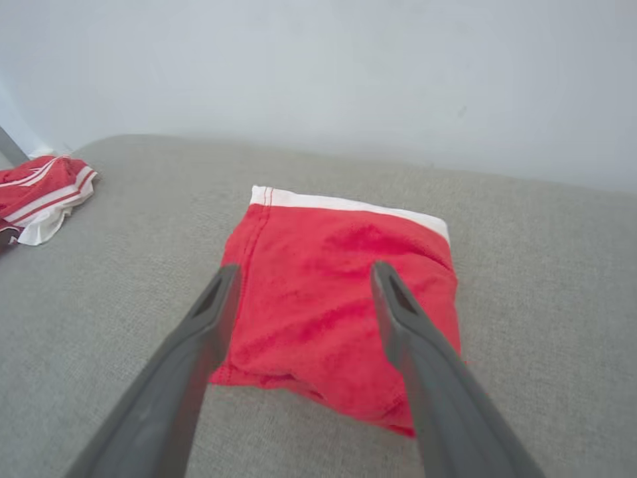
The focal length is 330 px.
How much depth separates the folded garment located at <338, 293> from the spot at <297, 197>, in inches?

2.6 inches.

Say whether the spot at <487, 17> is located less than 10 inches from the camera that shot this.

No.

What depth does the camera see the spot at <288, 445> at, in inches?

6.9 inches.

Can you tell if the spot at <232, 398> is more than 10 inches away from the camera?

No.

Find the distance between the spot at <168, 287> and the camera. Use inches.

10.6 inches.

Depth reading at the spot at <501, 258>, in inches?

9.5 inches.

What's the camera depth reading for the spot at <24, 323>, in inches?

10.9 inches.

